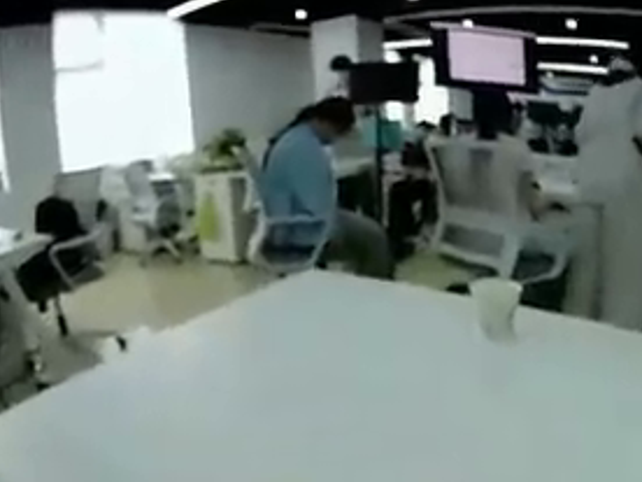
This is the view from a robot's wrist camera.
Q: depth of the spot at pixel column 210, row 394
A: 20.7 inches.
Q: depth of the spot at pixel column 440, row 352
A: 23.6 inches.
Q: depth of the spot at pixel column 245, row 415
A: 19.1 inches.
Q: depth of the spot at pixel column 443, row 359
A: 22.8 inches.
